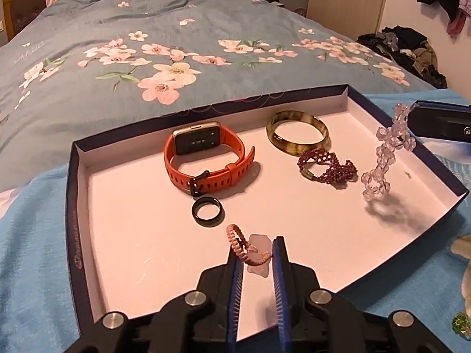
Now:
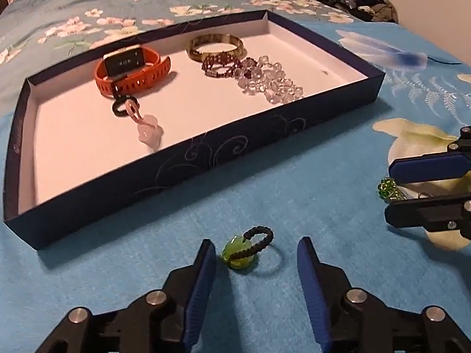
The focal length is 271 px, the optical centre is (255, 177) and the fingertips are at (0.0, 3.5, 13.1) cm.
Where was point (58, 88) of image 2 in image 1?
[113, 157]
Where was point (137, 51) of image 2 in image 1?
[214, 130]
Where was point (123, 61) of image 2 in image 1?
[196, 141]
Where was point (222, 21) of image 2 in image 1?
[303, 95]
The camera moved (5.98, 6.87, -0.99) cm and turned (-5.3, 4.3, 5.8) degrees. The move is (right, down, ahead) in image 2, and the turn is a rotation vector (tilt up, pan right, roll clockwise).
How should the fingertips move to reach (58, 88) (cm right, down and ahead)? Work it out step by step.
Match in image 1: (113, 157)
Lens distortion: too large to triangulate
Estimated depth ≈ 21.1 cm
Right of the camera ≈ -20.1 cm
Down from the camera ≈ -9.1 cm
From the fingertips = (right, down, depth) - fingertips = (-20.1, -9.1, 21.1) - (0.0, 3.5, 13.1) = (-20.1, -12.6, 8.0) cm
Between the fingers? no
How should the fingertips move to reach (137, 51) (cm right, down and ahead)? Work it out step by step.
Match in image 1: (214, 130)
Lens distortion: too large to triangulate
Estimated depth ≈ 22.8 cm
Right of the camera ≈ -11.7 cm
Down from the camera ≈ -12.5 cm
From the fingertips = (right, down, depth) - fingertips = (-11.7, -12.5, 22.8) - (0.0, 3.5, 13.1) = (-11.7, -16.0, 9.7) cm
Between the fingers? no
